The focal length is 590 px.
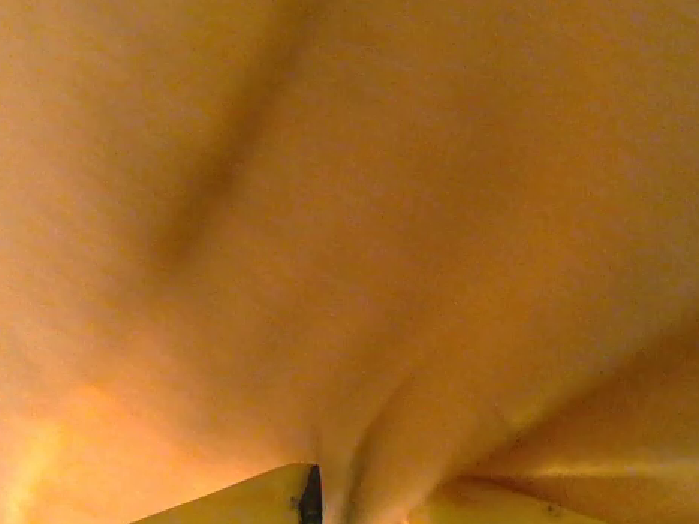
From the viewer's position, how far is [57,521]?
0.138 metres

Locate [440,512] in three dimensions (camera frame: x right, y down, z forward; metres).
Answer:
(0.011, 0.031, 0.073)

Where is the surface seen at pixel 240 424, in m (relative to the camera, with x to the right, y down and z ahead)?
(-0.017, 0.026, 0.093)

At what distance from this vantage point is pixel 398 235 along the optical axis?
6.7 centimetres

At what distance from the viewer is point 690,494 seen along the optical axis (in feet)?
0.239

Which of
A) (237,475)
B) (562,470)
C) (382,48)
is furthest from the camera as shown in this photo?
(237,475)

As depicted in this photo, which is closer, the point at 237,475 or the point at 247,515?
the point at 247,515

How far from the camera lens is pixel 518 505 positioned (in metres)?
0.074

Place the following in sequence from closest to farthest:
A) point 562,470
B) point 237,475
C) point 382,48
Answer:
point 382,48, point 562,470, point 237,475

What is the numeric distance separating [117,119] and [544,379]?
0.060 metres

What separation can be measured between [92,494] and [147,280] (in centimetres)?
6.8

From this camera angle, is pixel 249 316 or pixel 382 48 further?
pixel 249 316

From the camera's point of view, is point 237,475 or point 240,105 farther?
point 237,475

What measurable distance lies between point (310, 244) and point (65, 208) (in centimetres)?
3.8

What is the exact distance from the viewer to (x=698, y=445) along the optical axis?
7.0 centimetres

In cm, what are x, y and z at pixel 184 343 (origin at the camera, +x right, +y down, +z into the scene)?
(-2.4, 1.2, 8.8)

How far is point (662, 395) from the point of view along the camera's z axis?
69 mm

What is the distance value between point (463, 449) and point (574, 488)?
15 millimetres

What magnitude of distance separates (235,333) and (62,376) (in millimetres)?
43

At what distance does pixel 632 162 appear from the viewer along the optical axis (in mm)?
56

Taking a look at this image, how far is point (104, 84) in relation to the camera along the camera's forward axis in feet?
0.226

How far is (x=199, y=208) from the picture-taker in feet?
0.239
